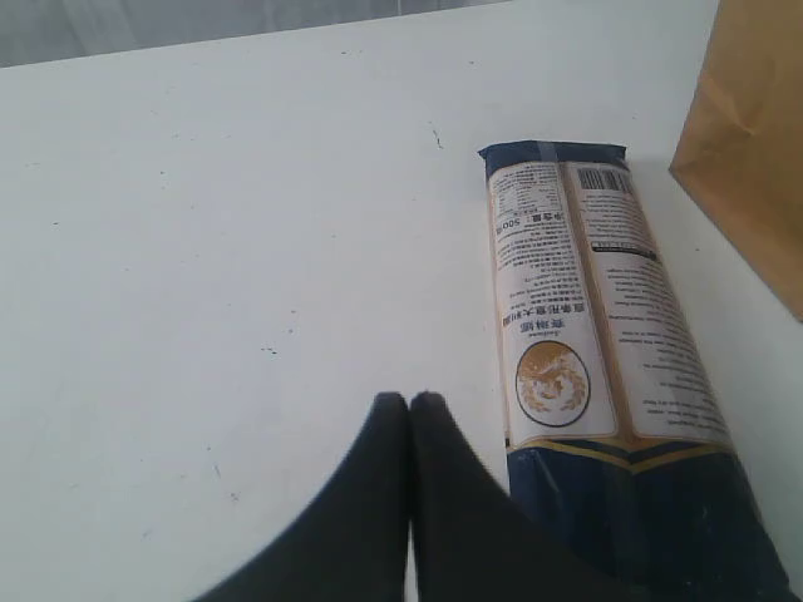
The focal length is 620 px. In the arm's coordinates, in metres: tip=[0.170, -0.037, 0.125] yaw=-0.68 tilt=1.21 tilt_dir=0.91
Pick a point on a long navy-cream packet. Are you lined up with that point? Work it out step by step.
Long navy-cream packet: at (602, 363)
Where the gripper would land if lowered vertically: below the picture
Gap right in the picture ≈ 0.079 m
Gap up in the picture ≈ 0.098 m
Picture right, in the arm's axes = (cos(yaw), sin(yaw)) = (cos(-0.68), sin(-0.68)) = (0.778, -0.629)
Picture up, in the arm's axes = (-sin(yaw), cos(yaw)) = (0.629, 0.778)
Move = gap right × picture right + gap up × picture up = 0.079 × (0.778, -0.629) + 0.098 × (0.629, 0.778) = (0.123, 0.027) m
Target = tip + move = (0.170, -0.037) + (0.123, 0.027) = (0.293, -0.010) m
Distance to move = √(0.123² + 0.027²) = 0.126 m
Lined up (within 0.02 m)? 0.126 ≥ 0.02, so no
